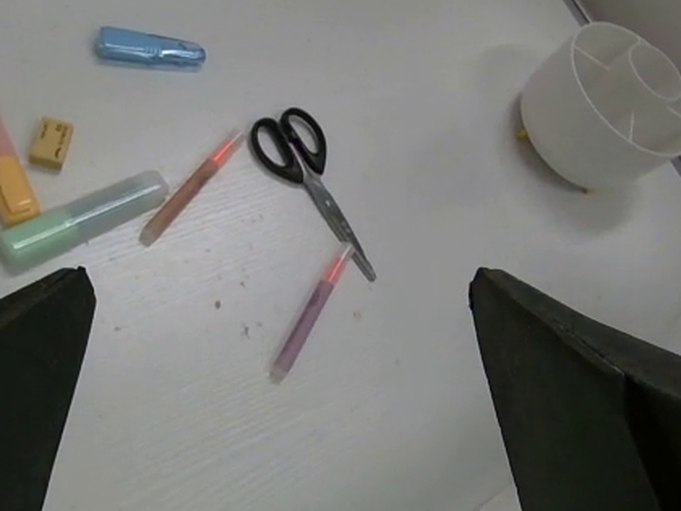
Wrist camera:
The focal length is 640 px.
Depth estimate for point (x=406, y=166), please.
56.3 cm

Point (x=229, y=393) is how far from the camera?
42.5 cm

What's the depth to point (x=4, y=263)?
39.1 cm

